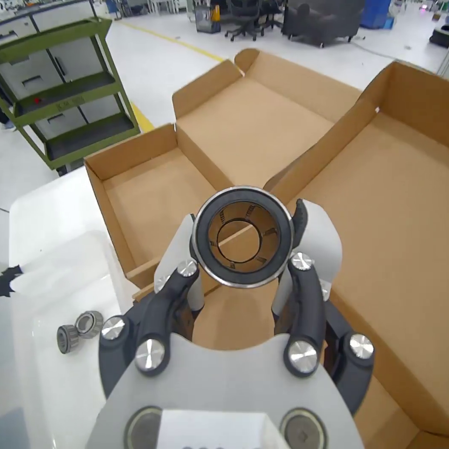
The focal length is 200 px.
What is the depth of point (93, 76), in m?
1.286
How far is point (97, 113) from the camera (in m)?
1.476
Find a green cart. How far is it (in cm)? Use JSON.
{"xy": [55, 85], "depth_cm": 124.2}
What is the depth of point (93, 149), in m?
1.367
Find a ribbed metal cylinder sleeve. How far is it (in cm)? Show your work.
Position in the image: (202, 231)
Opposite edges: (234, 287), (252, 186)
Apparent size = sqrt((252 - 234)^2 + (287 - 186)^2) = 103 px
Actual size: about 5.1 cm
Depth = focal length * actual size / apparent size = 200 * 5.1 / 103 = 9.9 cm
